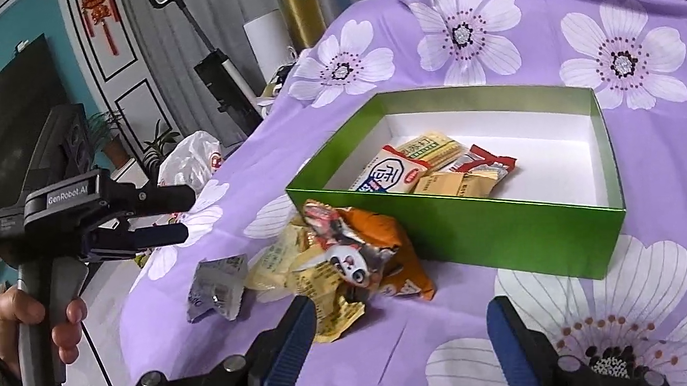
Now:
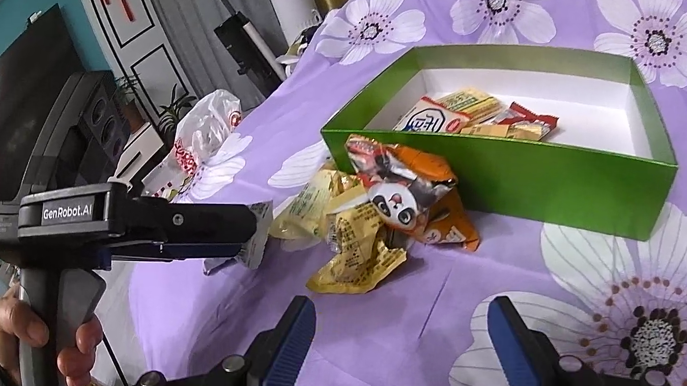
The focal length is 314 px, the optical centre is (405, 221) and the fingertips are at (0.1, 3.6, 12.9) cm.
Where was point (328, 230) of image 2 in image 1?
[294, 285]
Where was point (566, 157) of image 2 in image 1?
[512, 211]
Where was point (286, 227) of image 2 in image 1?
[259, 279]
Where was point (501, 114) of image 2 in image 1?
[460, 159]
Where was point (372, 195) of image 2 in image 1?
[329, 256]
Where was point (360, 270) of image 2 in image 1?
[325, 322]
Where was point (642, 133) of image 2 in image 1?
[600, 168]
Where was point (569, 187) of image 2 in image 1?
[522, 236]
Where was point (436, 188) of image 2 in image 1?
[382, 253]
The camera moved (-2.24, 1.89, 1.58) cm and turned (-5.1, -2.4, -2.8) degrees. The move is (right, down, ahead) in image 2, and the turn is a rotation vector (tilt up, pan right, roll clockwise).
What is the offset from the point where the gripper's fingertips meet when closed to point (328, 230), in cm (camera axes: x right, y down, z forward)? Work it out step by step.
In image 1: (294, 285)
Lens distortion: too large to triangulate
Estimated depth ≈ 22.4 cm
Right of the camera = (x − centre x) × depth ÷ focal length = (328 − 405) × 22.4 ÷ 314 = -5.5 cm
Down from the camera = (y − centre y) × depth ÷ focal length = (230 − 221) × 22.4 ÷ 314 = 0.6 cm
From the fingertips = (right, down, depth) − fingertips = (-5.5, 0.6, 22.4) − (0.1, 3.6, 12.9) = (-5.6, -3.0, 9.5) cm
Between the fingers? no
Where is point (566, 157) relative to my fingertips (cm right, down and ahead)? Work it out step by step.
In image 1: (512, 211)
Lens distortion: too large to triangulate
Estimated depth ≈ 16.7 cm
Right of the camera ≈ 9.6 cm
Down from the camera ≈ -3.8 cm
From the fingertips = (right, down, depth) − fingertips = (9.6, -3.8, 16.7) − (0.1, 3.6, 12.9) = (9.5, -7.4, 3.8) cm
Between the fingers? no
